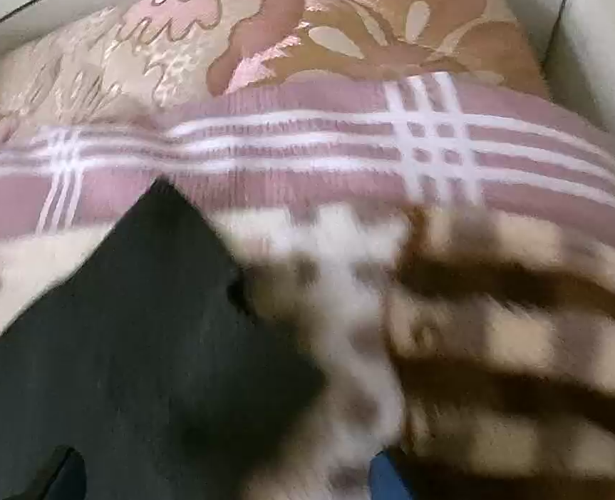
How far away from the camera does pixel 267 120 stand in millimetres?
165

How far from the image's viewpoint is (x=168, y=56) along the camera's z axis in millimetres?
218

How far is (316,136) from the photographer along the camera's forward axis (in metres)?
0.157

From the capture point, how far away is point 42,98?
0.230 meters

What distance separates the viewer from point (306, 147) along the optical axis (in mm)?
157

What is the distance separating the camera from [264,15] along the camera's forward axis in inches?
8.41

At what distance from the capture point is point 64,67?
23.7 centimetres

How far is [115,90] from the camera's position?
21.6 cm
